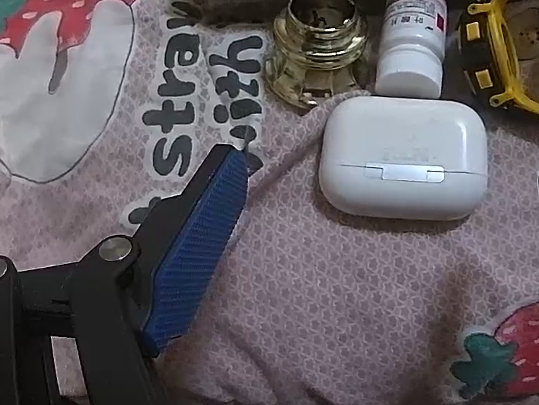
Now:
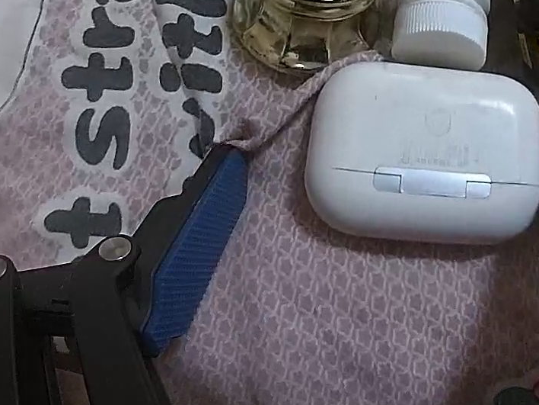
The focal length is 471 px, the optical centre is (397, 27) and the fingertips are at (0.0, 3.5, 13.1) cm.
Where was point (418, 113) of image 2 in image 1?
[393, 127]
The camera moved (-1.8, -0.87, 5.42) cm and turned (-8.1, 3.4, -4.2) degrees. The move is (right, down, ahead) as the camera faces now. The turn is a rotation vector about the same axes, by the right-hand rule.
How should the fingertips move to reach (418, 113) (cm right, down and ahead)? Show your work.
Same point in image 1: (393, 127)
Lens distortion: small
Without the rotation = (393, 127) rotated by (8.1, -3.4, 4.2) degrees = (361, 58)
Disparity in x = 361 - 418 = -57 px
Pixels from centre = 361 - 397 = -36 px
Depth = (focal length · move right - pixels from centre · move ahead) / disparity = (471 · (-1.8) - (-36) · 5.42) / (-57) = (-847.8 - (-195.12)) / (-57) = -652.68 / (-57) = 11.5 cm
Right of the camera = (x - centre x) · depth / focal length = (418 - 397) · 11.5 / 471 = 0.5 cm
Down from the camera = (y - centre y) · depth / focal length = (113 - 27) · 11.5 / 471 = 2.1 cm
Offset = (right, down, depth) - fingertips = (0.5, 2.1, 11.5) - (0.0, 3.5, 13.1) = (0.5, -1.4, -1.6) cm
If I closed now, would that point be between the fingertips? maybe
